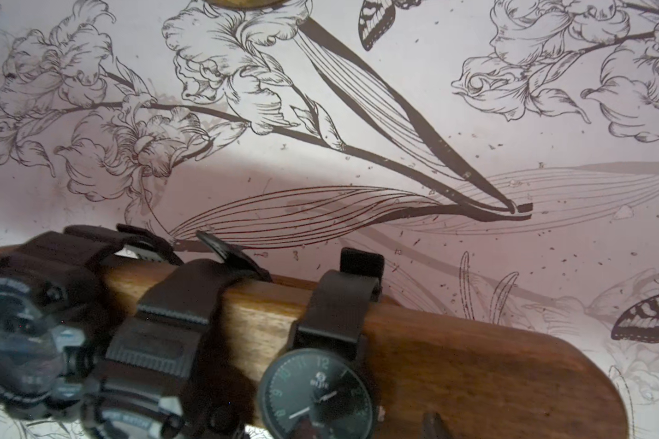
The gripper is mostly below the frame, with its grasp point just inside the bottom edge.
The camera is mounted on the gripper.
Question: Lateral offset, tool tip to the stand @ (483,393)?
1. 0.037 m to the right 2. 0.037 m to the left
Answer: 1.

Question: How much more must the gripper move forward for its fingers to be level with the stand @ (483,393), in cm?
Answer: 1.0 cm

